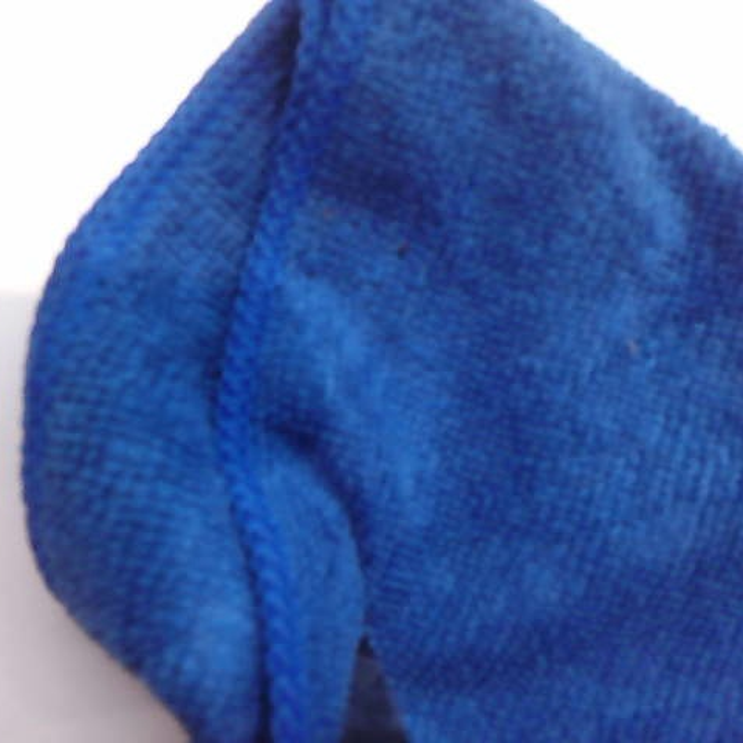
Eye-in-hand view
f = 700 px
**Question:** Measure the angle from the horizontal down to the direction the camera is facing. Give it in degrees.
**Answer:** 82°

